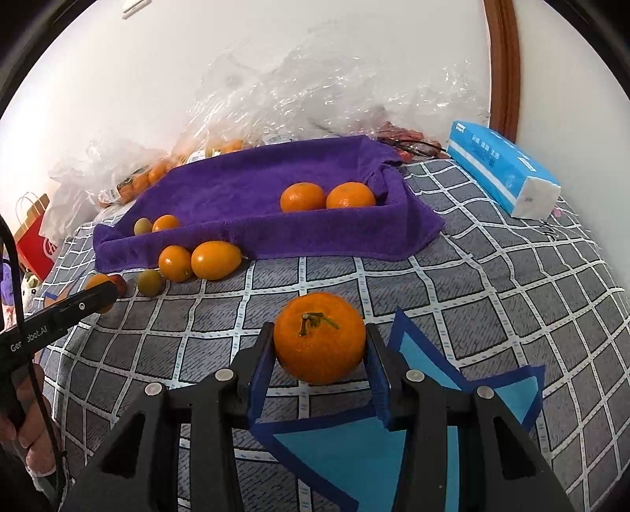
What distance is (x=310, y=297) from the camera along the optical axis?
110mm

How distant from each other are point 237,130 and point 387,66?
12.65 inches

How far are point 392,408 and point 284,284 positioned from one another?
0.125 meters

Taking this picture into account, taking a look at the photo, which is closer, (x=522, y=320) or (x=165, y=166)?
(x=522, y=320)

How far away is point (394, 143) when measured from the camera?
0.319 meters

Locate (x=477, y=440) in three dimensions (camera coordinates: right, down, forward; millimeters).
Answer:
(46, 50, 45)

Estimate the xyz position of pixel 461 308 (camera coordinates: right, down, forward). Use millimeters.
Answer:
(90, 26, 134)

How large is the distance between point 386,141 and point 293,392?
1.145ft

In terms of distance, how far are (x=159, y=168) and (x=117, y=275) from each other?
339 millimetres

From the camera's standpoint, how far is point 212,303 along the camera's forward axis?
0.169 metres

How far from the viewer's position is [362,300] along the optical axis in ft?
0.503

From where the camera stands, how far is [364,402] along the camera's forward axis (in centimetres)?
10.8

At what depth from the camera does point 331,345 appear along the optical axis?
9.4 cm

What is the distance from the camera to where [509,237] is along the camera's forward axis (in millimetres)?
170

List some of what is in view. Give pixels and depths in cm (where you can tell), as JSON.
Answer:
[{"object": "red paper bag", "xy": [34, 232]}, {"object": "tray", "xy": [252, 185], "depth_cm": 29.9}, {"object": "blue tissue pack", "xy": [504, 169], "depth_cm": 18.8}, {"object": "tangerine", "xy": [320, 339], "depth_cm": 9.5}]

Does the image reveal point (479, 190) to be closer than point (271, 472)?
No

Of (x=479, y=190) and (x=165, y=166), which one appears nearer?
(x=479, y=190)

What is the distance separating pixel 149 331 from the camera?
0.152 m
